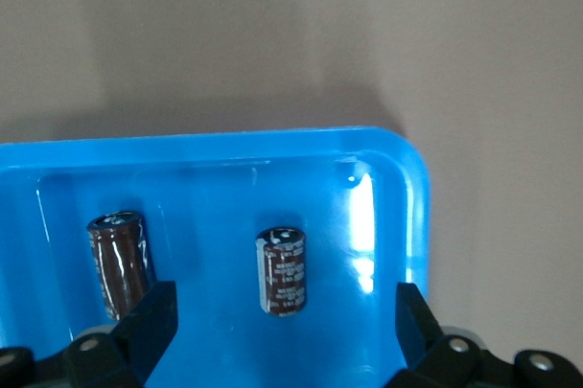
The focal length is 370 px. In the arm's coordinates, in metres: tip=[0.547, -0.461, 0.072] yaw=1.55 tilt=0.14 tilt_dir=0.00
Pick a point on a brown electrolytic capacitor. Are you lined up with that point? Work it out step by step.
Brown electrolytic capacitor: pixel (280, 244)
Spot straight below the gripper: (291, 251)
Error right in the image ≈ -0.006 m
Error up in the image ≈ 0.004 m
Image right, in the arm's axes = (cos(yaw), sin(yaw)) = (cos(1.55), sin(1.55)) = (0.021, 1.000)
Image up, in the arm's axes = (-sin(yaw), cos(yaw)) = (-1.000, 0.021)
Move = error right × image right + error up × image up = -0.006 × (0.021, 1.000) + 0.004 × (-1.000, 0.021) = (-0.004, -0.006) m
Goal = tip + move = (0.547, -0.461) + (-0.004, -0.006) = (0.543, -0.467) m
Length of the move = √((-0.004)² + (-0.006)²) = 0.007 m
Lined up (within 0.02 m)? 0.007 < 0.02, so yes
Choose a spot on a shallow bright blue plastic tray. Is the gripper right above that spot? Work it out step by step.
Shallow bright blue plastic tray: pixel (350, 186)
Spot straight below the gripper: (291, 251)
Error right in the image ≈ 0.036 m
Error up in the image ≈ 0.030 m
Image right, in the arm's axes = (cos(yaw), sin(yaw)) = (cos(1.55), sin(1.55)) = (0.021, 1.000)
Image up, in the arm's axes = (-sin(yaw), cos(yaw)) = (-1.000, 0.021)
Move = error right × image right + error up × image up = 0.036 × (0.021, 1.000) + 0.030 × (-1.000, 0.021) = (-0.029, 0.037) m
Goal = tip + move = (0.547, -0.461) + (-0.029, 0.037) = (0.518, -0.424) m
Length of the move = √((-0.029)² + 0.037²) = 0.047 m
Lined up (within 0.02 m)? 0.047 ≥ 0.02, so no
